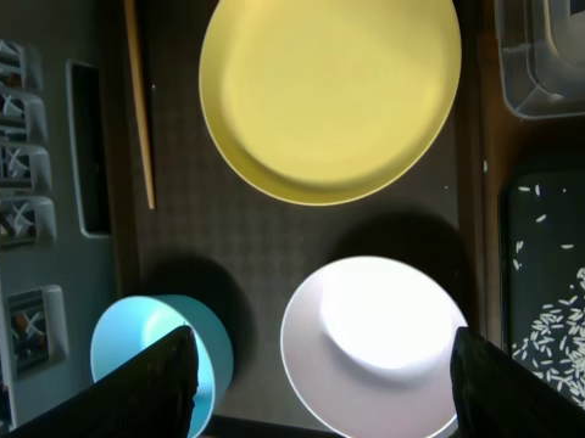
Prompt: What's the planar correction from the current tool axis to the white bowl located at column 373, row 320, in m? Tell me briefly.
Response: It's 0.038 meters to the right and 0.114 meters down.

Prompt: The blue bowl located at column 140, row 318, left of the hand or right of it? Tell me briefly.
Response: left

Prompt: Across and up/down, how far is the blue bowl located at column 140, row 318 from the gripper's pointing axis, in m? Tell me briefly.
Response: It's 0.153 meters to the left and 0.146 meters down.

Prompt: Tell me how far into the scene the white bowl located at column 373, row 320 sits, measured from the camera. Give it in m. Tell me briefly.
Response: It's roughly 0.283 meters from the lens.

